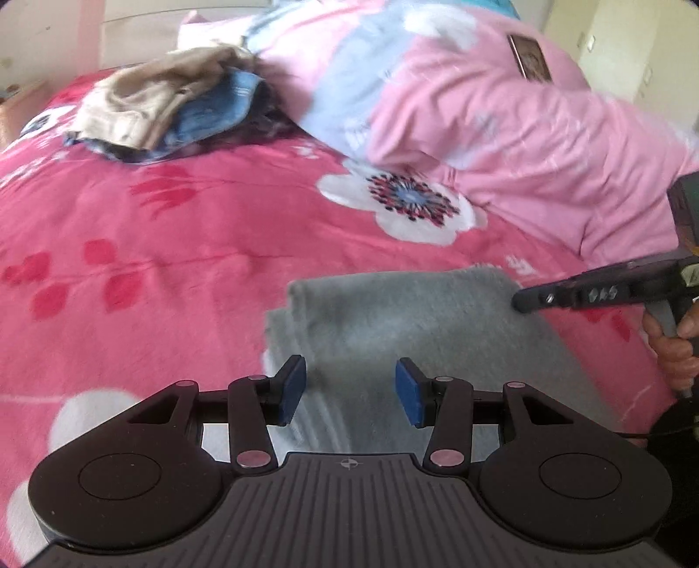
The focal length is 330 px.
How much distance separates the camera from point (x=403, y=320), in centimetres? Roughly 19.0 centimetres.
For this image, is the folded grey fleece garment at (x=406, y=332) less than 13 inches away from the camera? yes
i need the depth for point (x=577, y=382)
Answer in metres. It's 0.204 metres away.
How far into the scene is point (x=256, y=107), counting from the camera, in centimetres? Maybe 41.5 centimetres.
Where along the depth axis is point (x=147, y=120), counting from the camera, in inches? Estimated at 13.1 inches.
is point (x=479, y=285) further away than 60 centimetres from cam no
